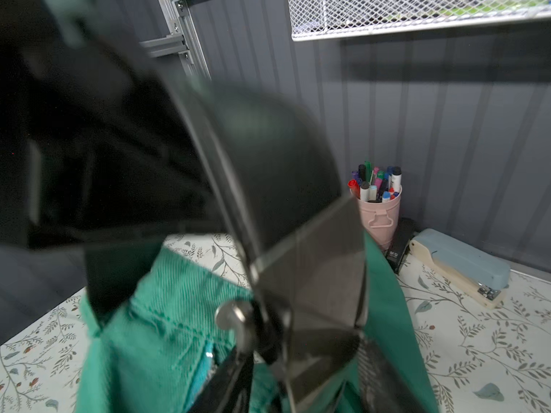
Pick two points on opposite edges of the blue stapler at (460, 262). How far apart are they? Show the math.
Real span ≈ 6.5 cm
Opposite edges: (449, 280), (472, 246)
Apparent span = √((472 - 449)² + (280 - 246)²) = 41 px
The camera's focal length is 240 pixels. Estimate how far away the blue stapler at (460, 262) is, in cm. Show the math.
Depth = focal length · real span / apparent span = 240 · 6.5 / 41 = 38.0 cm
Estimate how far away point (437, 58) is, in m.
0.358
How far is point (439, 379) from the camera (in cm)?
31.6
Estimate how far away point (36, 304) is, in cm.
51.6
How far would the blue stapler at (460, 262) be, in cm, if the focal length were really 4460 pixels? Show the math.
Depth = focal length · real span / apparent span = 4460 · 6.5 / 41 = 707.1 cm
